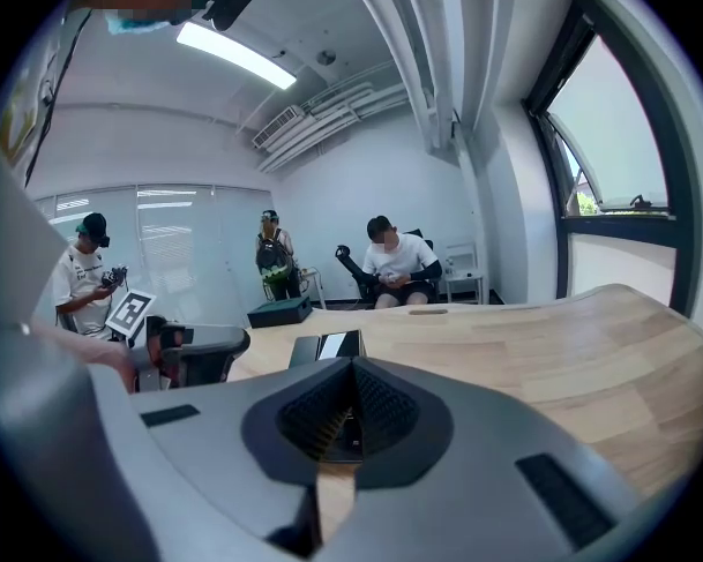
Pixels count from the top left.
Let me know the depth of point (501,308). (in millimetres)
385 mm.

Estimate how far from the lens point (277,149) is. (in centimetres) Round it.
227 cm.

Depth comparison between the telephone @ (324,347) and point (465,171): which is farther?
Point (465,171).

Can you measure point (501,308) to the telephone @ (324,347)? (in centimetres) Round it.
46 cm.

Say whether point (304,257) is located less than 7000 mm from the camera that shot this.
Yes.

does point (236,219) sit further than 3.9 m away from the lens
No.

